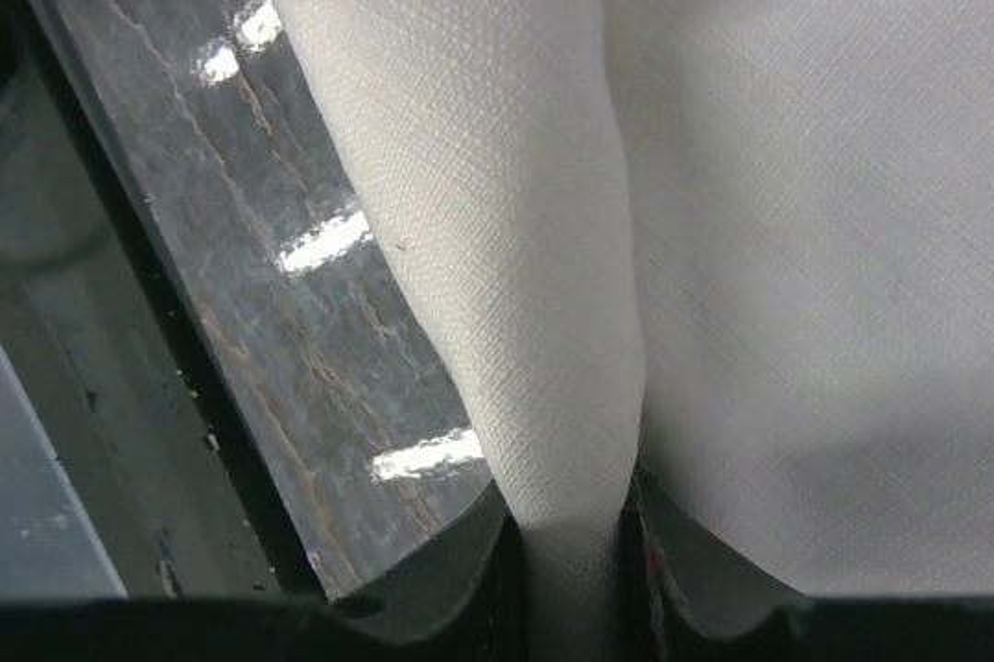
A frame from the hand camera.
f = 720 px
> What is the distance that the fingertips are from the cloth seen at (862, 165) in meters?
0.079 meters
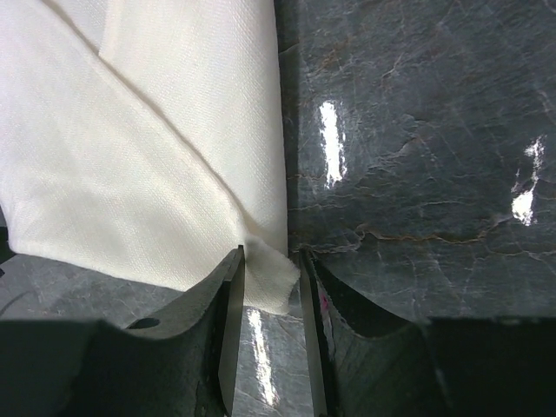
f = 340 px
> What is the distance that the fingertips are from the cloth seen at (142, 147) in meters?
0.085 meters
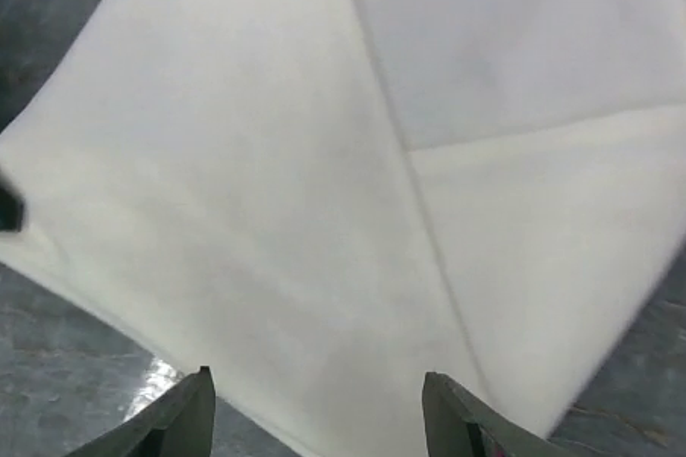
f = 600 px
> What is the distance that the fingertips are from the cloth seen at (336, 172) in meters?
0.116 meters
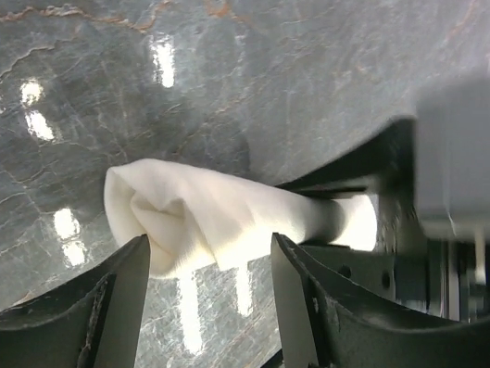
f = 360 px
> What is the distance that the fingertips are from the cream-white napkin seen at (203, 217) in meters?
0.013 meters
